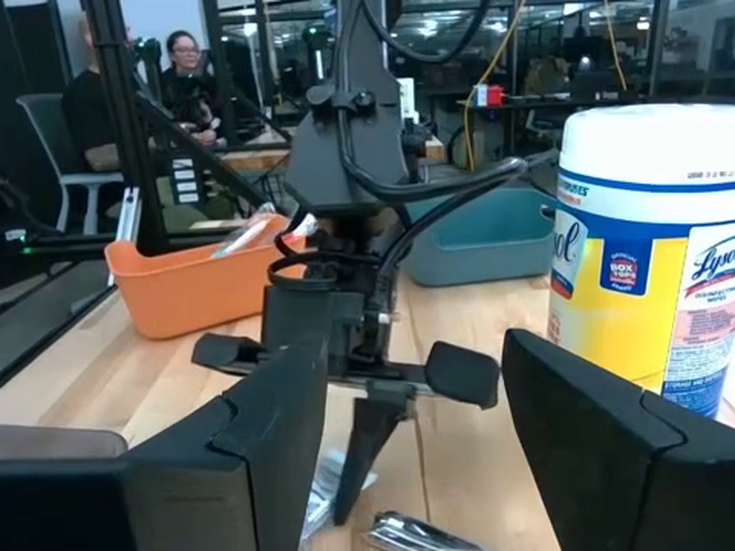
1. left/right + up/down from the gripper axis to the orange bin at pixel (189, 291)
left: 8.1 inches, down: 5.3 inches
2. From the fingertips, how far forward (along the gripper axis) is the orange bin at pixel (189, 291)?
14.5 inches
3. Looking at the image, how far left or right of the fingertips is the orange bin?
left: 8.1 inches
